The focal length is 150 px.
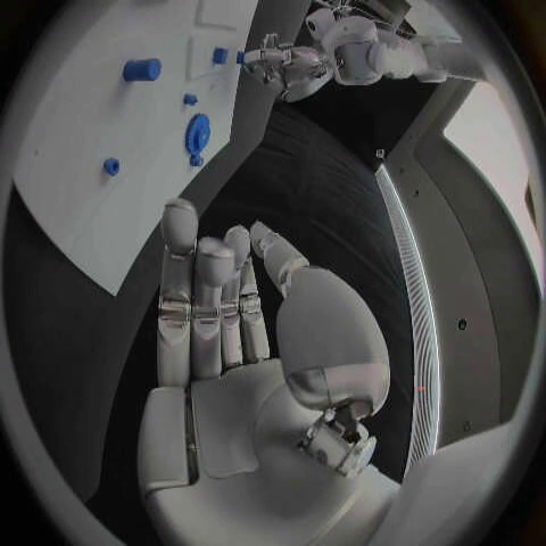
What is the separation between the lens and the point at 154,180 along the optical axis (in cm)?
16.7

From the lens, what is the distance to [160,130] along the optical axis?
5.37 inches

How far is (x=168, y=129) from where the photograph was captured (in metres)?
0.15

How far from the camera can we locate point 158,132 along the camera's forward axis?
0.14 meters

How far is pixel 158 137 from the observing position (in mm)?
139

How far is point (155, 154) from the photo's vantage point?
0.482 feet

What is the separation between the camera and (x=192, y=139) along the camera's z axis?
0.20 meters

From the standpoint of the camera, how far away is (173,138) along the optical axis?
166 millimetres

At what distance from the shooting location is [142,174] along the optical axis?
14.1 cm
